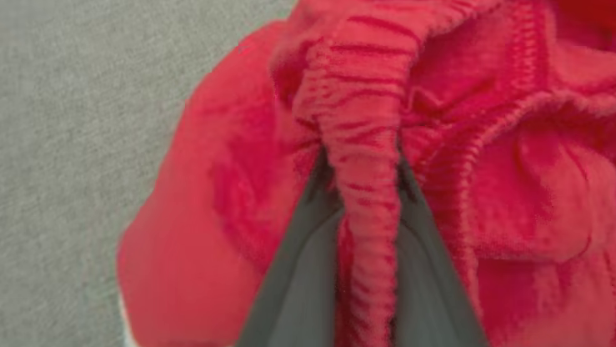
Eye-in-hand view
Does the spot at pixel (252,17) appear deeper in the image than the spot at pixel (111,274)? Reply YES or NO.
YES
What depth would a depth sensor at the camera report for the spot at pixel (29,331)? Answer in a sentence.
The spot at pixel (29,331) sits about 13.7 centimetres away.
Where along the depth axis is the spot at pixel (44,142), counting from the camera? Tell me briefly.
Approximately 16.5 centimetres.
Let me know whether the spot at pixel (566,227) is farther from the camera than 7.2 centimetres. Reply YES or NO.
YES
Which one is deeper in the image, the spot at pixel (540,1) or the spot at pixel (99,14)? Answer in a sentence.
The spot at pixel (99,14) is farther.
